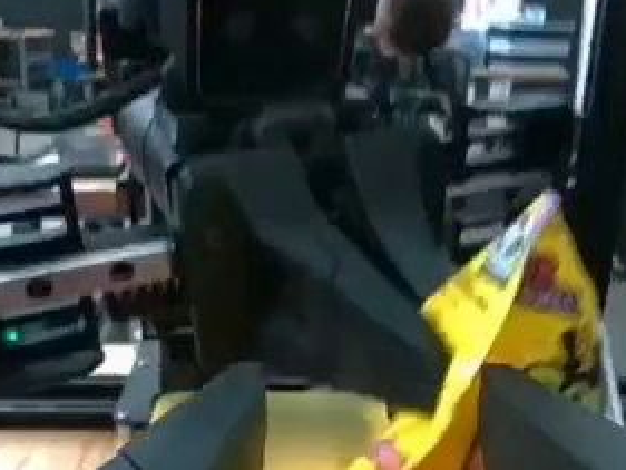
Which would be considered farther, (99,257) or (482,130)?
(482,130)

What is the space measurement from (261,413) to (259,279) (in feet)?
0.29

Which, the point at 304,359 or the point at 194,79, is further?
the point at 194,79

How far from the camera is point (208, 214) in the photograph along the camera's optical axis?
17.7 centimetres

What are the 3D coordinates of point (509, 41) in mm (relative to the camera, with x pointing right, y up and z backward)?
(1040, 1023, -3881)

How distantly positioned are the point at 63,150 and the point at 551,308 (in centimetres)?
201.7

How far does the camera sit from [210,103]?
20.8cm

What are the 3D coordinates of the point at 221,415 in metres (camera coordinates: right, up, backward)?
(-0.011, -0.021, -0.083)

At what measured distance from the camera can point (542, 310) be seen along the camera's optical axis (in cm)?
12.3

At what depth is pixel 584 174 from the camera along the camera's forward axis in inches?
24.30

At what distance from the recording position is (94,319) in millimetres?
195

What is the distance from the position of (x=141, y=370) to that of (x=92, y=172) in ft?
3.80

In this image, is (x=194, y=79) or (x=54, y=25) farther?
(x=54, y=25)

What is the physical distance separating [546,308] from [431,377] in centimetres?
2.4

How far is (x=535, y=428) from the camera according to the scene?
83mm

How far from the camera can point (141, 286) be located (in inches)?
7.59

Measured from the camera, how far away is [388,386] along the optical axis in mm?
145

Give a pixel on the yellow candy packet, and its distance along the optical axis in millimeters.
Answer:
(453, 453), 119 millimeters
